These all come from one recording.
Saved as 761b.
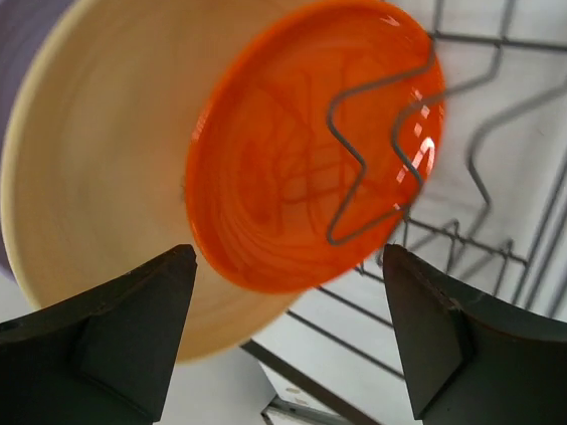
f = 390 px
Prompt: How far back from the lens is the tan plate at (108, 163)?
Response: 0.148 meters

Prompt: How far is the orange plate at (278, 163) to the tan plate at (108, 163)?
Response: 0.071 meters

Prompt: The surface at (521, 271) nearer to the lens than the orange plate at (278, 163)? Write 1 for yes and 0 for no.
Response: 0

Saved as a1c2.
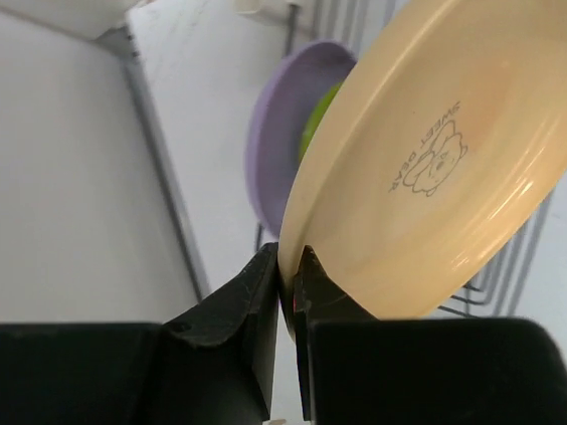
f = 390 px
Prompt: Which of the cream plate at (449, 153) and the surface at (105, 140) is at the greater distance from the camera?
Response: The surface at (105, 140)

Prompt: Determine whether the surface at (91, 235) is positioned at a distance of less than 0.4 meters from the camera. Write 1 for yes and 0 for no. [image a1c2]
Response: 0

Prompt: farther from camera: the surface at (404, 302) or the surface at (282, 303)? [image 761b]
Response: The surface at (282, 303)

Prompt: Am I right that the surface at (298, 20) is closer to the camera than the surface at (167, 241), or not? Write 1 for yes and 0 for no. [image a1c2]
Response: 1

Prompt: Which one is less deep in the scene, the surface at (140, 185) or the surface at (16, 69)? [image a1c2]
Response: The surface at (16, 69)

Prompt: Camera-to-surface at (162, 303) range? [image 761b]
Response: 0.117 meters

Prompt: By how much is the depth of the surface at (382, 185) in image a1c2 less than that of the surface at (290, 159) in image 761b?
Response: 0.025 meters

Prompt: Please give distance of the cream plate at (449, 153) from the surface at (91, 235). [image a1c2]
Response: 0.525 meters

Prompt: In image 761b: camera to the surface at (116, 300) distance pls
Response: 0.092 meters

